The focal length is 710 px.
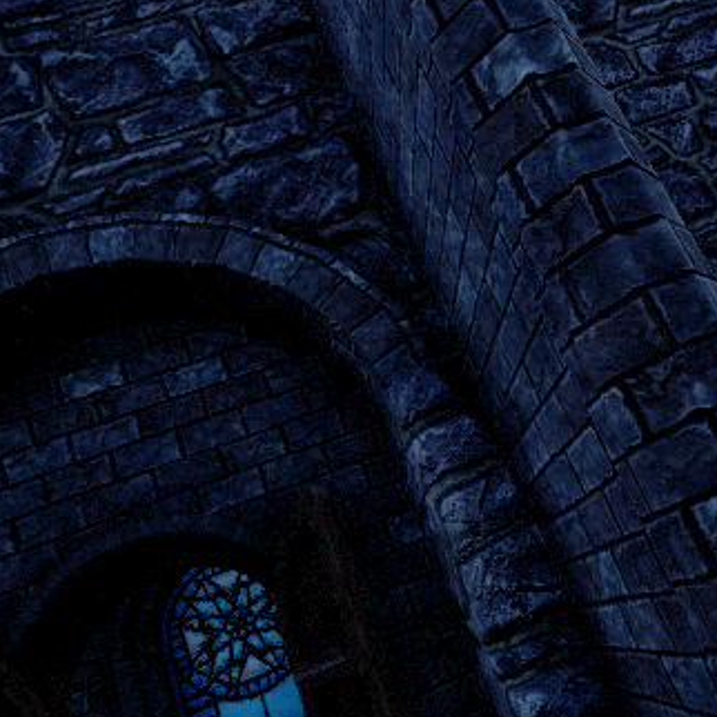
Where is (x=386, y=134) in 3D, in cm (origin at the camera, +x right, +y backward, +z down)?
(16, -364, -113)

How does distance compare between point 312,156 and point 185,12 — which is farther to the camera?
point 185,12

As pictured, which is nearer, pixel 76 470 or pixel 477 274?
pixel 477 274

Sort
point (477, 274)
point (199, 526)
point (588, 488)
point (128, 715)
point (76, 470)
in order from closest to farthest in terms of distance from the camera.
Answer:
point (588, 488), point (477, 274), point (199, 526), point (76, 470), point (128, 715)

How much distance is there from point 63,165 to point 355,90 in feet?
5.50

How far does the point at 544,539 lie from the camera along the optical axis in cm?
323

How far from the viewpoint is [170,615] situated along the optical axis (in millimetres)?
6245

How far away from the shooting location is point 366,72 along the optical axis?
3613 millimetres

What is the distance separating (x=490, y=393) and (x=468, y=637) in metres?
1.43

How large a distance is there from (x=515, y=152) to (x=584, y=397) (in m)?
0.78

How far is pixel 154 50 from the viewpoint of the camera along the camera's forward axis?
179 inches

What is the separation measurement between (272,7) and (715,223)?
3.05 meters

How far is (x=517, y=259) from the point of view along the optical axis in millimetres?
2254

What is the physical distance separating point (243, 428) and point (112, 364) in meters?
0.90

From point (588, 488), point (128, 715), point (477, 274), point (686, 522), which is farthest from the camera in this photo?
point (128, 715)

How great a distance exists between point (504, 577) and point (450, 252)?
1.47 meters

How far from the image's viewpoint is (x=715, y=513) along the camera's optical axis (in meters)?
1.70

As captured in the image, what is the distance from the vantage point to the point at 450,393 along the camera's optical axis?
3.54 meters

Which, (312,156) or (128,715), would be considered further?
(128,715)

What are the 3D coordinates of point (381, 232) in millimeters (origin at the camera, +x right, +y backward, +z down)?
(156, -4035, -701)

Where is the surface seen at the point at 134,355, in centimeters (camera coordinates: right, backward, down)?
(-132, -458, -1)

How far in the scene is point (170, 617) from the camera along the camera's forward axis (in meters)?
6.24

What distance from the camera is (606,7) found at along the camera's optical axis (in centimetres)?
458
